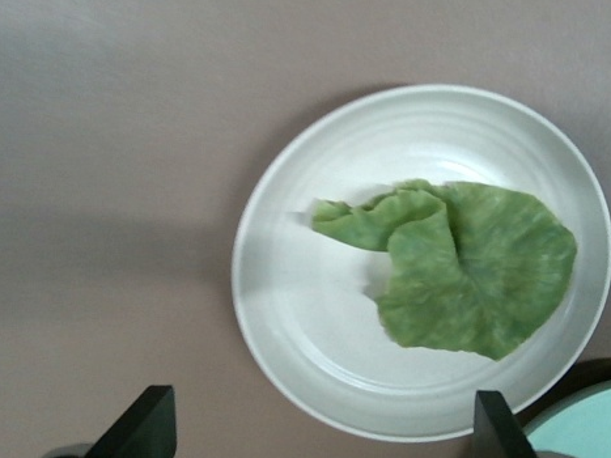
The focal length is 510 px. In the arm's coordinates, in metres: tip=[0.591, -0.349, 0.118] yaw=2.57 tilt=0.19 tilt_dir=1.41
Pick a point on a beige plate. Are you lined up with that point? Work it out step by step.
Beige plate: pixel (315, 336)
Going straight down, the gripper lands at: (321, 281)
Error right in the image ≈ -0.005 m
Error up in the image ≈ -0.033 m
Image right, in the arm's axes = (cos(yaw), sin(yaw)) = (cos(2.57), sin(2.57)) = (-0.841, 0.541)
Image up, in the arm's axes = (-sin(yaw), cos(yaw)) = (-0.541, -0.841)
Move = error right · image right + error up · image up = -0.005 · (-0.841, 0.541) + (-0.033) · (-0.541, -0.841) = (0.022, 0.025) m
Goal = tip + move = (0.591, -0.349) + (0.022, 0.025) = (0.613, -0.324) m
Length of the move = √(0.022² + 0.025²) = 0.033 m
Lined up (within 0.02 m)? 0.033 ≥ 0.02, so no
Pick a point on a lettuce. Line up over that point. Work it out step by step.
Lettuce: pixel (471, 263)
Going straight down, the gripper lands at: (321, 281)
Error right in the image ≈ 0.081 m
Error up in the image ≈ 0.009 m
Image right, in the arm's axes = (cos(yaw), sin(yaw)) = (cos(2.57), sin(2.57)) = (-0.841, 0.541)
Image up, in the arm's axes = (-sin(yaw), cos(yaw)) = (-0.541, -0.841)
Move = error right · image right + error up · image up = 0.081 · (-0.841, 0.541) + 0.009 · (-0.541, -0.841) = (-0.073, 0.036) m
Goal = tip + move = (0.591, -0.349) + (-0.073, 0.036) = (0.518, -0.313) m
Length of the move = √((-0.073)² + 0.036²) = 0.081 m
Lined up already (within 0.02 m)? 0.081 ≥ 0.02, so no
